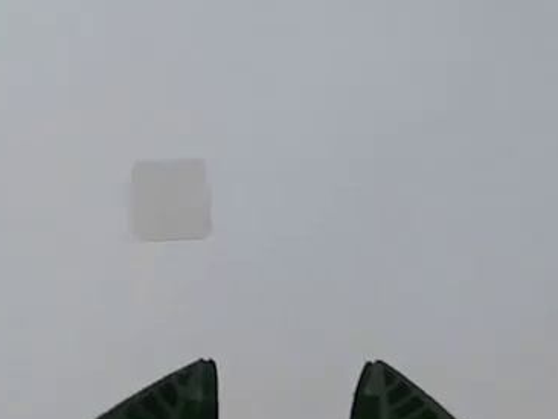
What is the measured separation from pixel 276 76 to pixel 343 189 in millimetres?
77

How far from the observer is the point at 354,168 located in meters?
0.41

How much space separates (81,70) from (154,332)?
0.512 feet

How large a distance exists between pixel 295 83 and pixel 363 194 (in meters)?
0.08

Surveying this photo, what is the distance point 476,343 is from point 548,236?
77 millimetres

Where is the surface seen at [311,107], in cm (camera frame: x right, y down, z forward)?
(1.9, -6.0, 40.6)

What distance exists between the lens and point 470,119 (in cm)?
41.4

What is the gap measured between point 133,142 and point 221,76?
64 mm

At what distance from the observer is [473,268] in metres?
0.41

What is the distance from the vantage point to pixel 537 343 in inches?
15.92

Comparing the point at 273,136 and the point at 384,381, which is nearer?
the point at 384,381

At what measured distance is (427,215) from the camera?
1.333 feet

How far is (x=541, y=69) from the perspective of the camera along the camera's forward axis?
1.372 feet

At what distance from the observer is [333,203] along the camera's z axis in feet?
1.32

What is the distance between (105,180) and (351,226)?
0.472 ft

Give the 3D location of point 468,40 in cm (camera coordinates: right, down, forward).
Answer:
(11.3, -10.1, 41.7)

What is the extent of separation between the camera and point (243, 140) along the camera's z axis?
401 mm

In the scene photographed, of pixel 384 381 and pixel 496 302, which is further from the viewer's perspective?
pixel 496 302

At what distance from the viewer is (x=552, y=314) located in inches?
16.03

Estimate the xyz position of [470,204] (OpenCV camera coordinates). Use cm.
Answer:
(11.3, -0.3, 41.0)
